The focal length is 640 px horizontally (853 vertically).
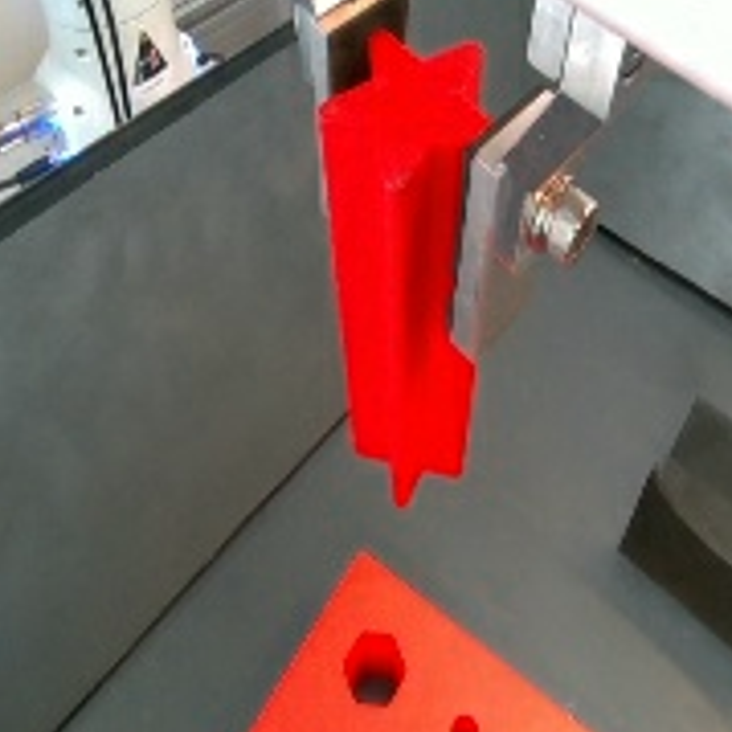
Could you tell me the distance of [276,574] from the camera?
45.4 cm

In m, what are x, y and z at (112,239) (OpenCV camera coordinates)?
(-0.168, -0.063, 0.428)

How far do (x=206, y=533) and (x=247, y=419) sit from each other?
0.068 metres

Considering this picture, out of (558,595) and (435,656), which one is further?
(558,595)

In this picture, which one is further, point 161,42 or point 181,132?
point 161,42

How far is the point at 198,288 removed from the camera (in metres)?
0.457

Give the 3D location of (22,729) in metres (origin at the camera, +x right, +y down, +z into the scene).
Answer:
(-0.209, 0.167, 0.387)

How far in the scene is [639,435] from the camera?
1.661 feet

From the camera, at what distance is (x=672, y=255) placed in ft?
1.931

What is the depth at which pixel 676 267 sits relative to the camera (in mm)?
586

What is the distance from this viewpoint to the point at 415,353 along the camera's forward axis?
0.453 feet

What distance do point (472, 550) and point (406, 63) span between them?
0.363 m

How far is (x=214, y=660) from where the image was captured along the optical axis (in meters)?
0.423

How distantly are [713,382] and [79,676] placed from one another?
0.511m

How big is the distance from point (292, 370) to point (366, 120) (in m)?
0.374

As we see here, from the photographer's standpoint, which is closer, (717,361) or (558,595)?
(558,595)

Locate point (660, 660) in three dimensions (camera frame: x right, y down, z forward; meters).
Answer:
(0.194, 0.146, 0.414)

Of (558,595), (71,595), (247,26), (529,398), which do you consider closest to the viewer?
(71,595)

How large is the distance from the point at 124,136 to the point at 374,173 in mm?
365

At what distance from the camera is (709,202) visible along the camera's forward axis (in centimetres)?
57.5

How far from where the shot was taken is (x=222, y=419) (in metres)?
0.463

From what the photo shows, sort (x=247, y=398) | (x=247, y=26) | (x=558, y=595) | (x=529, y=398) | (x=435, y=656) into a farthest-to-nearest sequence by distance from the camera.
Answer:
(x=247, y=26)
(x=529, y=398)
(x=247, y=398)
(x=558, y=595)
(x=435, y=656)

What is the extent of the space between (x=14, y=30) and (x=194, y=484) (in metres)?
0.607
